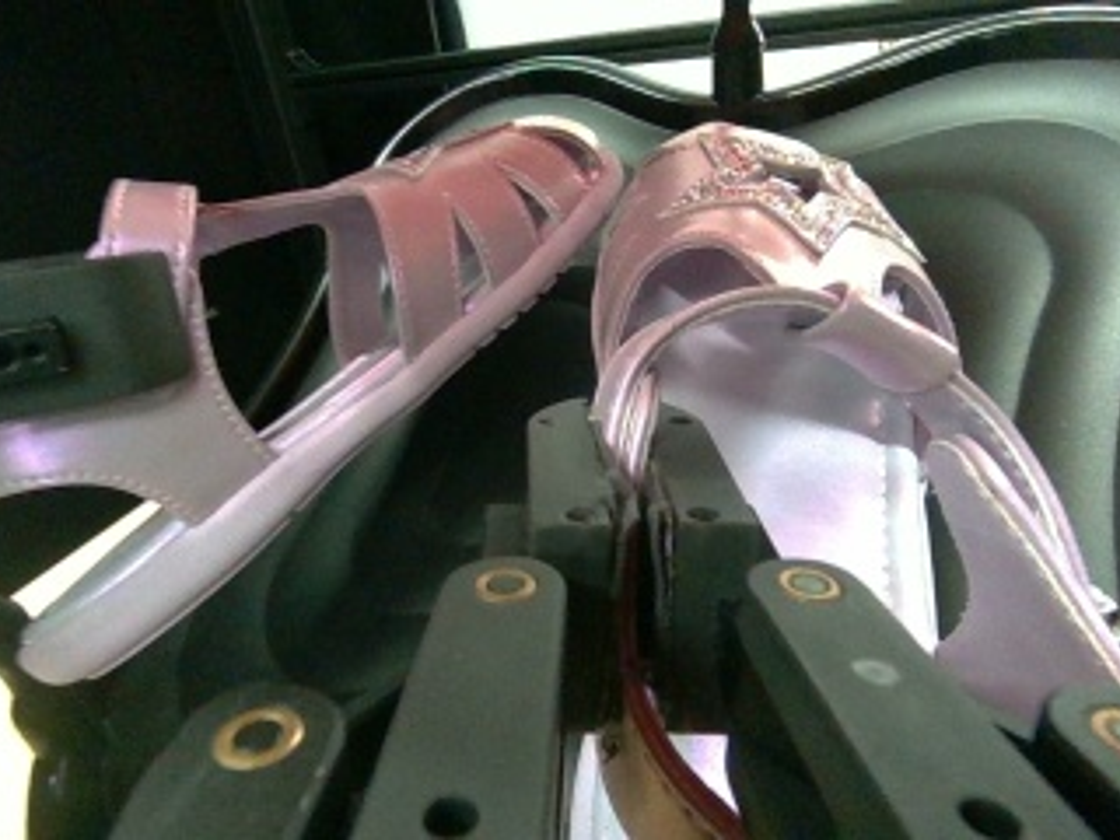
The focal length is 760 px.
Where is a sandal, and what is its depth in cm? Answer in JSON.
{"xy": [456, 225], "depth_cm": 16.7}
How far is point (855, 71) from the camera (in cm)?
23.2
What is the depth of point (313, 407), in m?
0.16
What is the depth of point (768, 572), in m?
0.07
